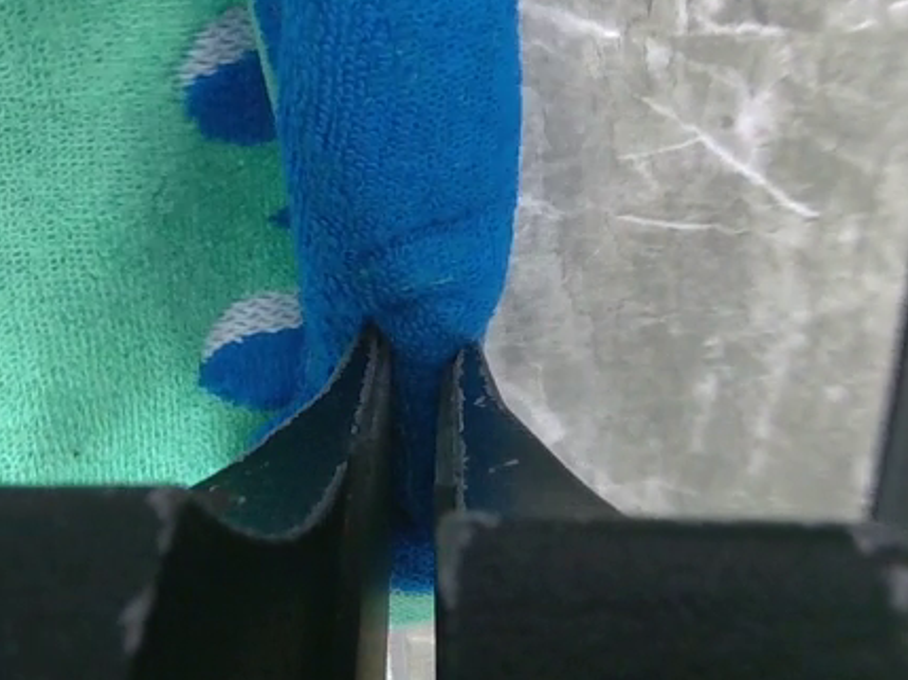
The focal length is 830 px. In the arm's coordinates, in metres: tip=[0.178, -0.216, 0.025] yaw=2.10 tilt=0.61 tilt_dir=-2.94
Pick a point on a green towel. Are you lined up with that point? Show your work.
Green towel: pixel (24, 242)
Going straight down, the gripper lands at: (409, 309)
Offset right in the picture ≈ -0.067 m
Offset up in the picture ≈ 0.022 m
Picture right, in the arm's axes = (cos(yaw), sin(yaw)) = (cos(2.10), sin(2.10)) = (-0.505, 0.863)
Picture up, in the arm's axes = (-sin(yaw), cos(yaw)) = (-0.863, -0.505)
Move = offset right × picture right + offset up × picture up = -0.067 × (-0.505, 0.863) + 0.022 × (-0.863, -0.505) = (0.015, -0.069) m
Target = tip + move = (0.178, -0.216) + (0.015, -0.069) = (0.193, -0.285) m
Distance to move = √(0.015² + (-0.069)²) = 0.071 m
Lined up (within 0.02 m)? 0.071 ≥ 0.02, so no
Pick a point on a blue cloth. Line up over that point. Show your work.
Blue cloth: pixel (386, 13)
Going straight down, the gripper lands at: (409, 309)
Offset right in the picture ≈ -0.010 m
Offset up in the picture ≈ 0.059 m
Picture right, in the arm's axes = (cos(yaw), sin(yaw)) = (cos(2.10), sin(2.10)) = (-0.505, 0.863)
Picture up, in the arm's axes = (-sin(yaw), cos(yaw)) = (-0.863, -0.505)
Move = offset right × picture right + offset up × picture up = -0.010 × (-0.505, 0.863) + 0.059 × (-0.863, -0.505) = (-0.046, -0.038) m
Target = tip + move = (0.178, -0.216) + (-0.046, -0.038) = (0.132, -0.254) m
Distance to move = √((-0.046)² + (-0.038)²) = 0.060 m
Lined up to begin with (within 0.02 m)? 0.060 ≥ 0.02, so no
